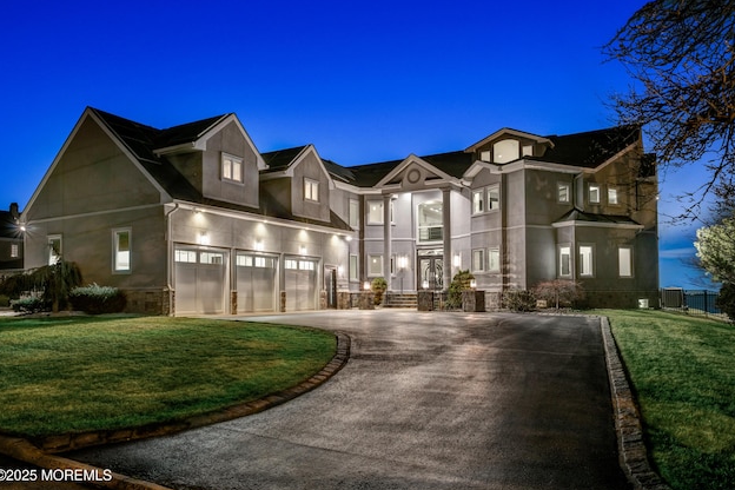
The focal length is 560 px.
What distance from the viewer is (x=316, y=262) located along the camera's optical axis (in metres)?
28.7

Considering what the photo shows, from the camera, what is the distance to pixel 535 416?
7596mm

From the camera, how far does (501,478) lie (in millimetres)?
5457

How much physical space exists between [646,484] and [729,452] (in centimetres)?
159

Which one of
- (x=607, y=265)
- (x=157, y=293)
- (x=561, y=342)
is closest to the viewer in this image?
(x=561, y=342)

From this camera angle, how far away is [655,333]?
1563 cm

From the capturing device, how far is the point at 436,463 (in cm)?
593

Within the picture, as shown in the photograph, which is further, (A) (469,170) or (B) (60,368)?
(A) (469,170)

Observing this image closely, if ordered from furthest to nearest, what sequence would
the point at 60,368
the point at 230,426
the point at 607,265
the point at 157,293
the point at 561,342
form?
the point at 607,265 > the point at 157,293 > the point at 561,342 > the point at 60,368 > the point at 230,426

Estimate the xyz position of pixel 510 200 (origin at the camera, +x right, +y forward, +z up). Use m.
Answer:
(7.36, 28.96, 2.27)

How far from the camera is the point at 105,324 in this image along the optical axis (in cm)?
1575

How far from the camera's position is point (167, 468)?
580 centimetres

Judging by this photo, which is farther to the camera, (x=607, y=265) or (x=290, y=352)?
(x=607, y=265)

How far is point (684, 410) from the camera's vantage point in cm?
768

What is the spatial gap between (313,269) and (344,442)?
22.1 m

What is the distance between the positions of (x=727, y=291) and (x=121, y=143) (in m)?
23.4

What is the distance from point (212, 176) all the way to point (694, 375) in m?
18.6

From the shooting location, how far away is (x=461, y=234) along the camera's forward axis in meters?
32.2

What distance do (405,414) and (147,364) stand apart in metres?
5.29

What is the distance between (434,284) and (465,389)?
2495 cm

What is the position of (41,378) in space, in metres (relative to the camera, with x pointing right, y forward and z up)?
(-5.41, 9.39, -2.22)

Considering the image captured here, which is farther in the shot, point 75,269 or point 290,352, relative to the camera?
point 75,269

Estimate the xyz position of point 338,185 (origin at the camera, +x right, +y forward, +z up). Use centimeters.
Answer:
(-166, 3258, 343)
